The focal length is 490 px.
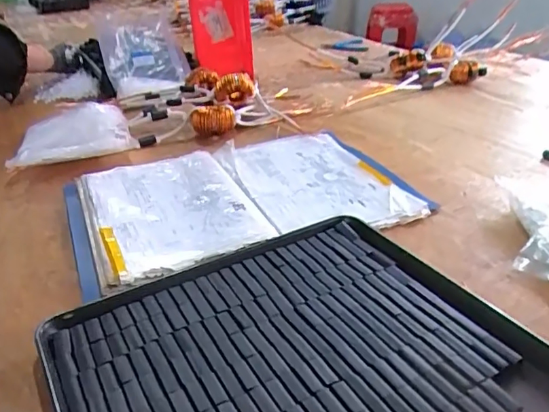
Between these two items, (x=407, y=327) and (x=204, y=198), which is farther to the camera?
(x=204, y=198)

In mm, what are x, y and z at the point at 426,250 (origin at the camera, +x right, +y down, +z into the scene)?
(184, 54, 611)

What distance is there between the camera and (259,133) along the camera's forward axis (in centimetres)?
95.6

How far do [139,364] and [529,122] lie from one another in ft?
3.002

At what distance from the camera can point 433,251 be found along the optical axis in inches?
24.05

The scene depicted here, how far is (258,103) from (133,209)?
436 millimetres

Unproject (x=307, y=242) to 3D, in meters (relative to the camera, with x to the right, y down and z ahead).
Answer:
(0.040, 0.044, 0.599)

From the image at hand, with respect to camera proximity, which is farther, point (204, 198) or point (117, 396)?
point (204, 198)

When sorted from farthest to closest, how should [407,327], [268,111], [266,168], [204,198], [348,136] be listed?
[268,111] → [348,136] → [266,168] → [204,198] → [407,327]

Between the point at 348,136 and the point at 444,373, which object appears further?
the point at 348,136

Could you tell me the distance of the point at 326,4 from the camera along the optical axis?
238.9 cm

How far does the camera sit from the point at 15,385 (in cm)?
43.0

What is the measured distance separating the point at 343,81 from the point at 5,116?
83.0cm

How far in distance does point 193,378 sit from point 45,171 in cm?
55.6

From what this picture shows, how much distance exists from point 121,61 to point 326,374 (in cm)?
93.7

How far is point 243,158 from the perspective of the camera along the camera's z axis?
0.837m

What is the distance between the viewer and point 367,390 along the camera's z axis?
411 millimetres

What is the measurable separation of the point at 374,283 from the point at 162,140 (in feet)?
1.774

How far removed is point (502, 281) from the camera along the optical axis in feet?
1.844

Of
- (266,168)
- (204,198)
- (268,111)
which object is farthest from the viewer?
(268,111)

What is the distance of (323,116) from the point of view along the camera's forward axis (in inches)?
40.58

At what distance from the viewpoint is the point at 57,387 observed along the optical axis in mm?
407

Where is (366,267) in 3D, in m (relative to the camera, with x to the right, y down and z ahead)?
(0.103, 0.069, 0.556)
